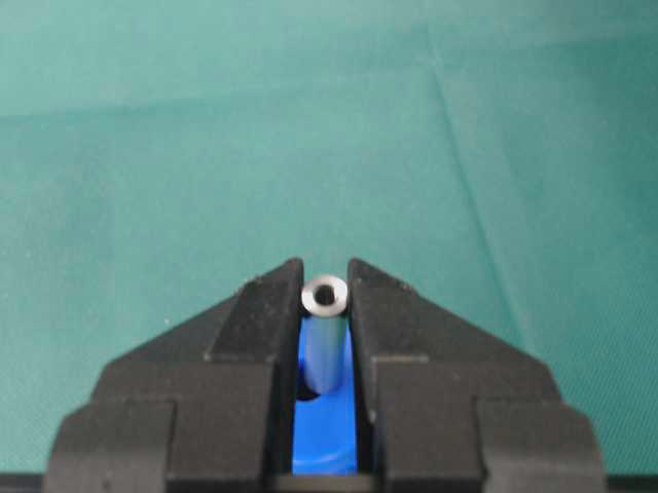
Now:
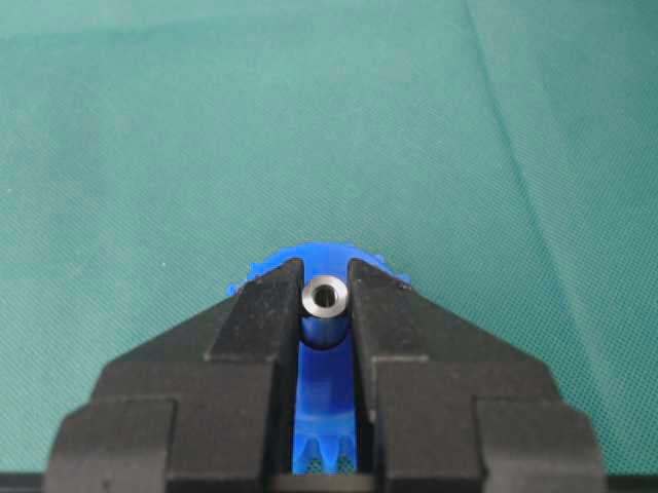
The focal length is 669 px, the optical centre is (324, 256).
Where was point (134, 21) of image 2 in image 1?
[138, 97]
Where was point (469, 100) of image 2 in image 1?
[439, 168]
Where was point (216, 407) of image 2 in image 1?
on the gripper
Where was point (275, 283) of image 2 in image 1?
on the gripper
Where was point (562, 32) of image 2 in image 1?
[523, 105]
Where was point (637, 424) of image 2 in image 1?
hidden
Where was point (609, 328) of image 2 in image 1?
[562, 376]
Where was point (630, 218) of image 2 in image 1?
[582, 275]
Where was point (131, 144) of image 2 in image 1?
[136, 211]
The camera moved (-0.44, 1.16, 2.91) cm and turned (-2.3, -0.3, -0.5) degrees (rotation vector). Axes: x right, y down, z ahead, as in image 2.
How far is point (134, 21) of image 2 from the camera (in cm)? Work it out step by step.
In image 1: (138, 97)
Lens distortion: small
Corrected for the turn = (138, 97) rotated by (2.3, 0.3, 0.5) degrees = (141, 67)
Parallax in y = 67 − 21 = 46 px
Pixels from centre = 67 − 256 = -189 px
Depth = (focal length × move down − pixels from centre × move ahead) ÷ parallax = (669 × 1.16 − (-189) × 2.91) ÷ 46 = (776.04 − (-549.99)) ÷ 46 = 1326.03 ÷ 46 = 28.8 cm
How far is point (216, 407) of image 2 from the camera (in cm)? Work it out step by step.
In image 1: it moves with the camera, so can't triangulate
Depth ≈ 8.3 cm
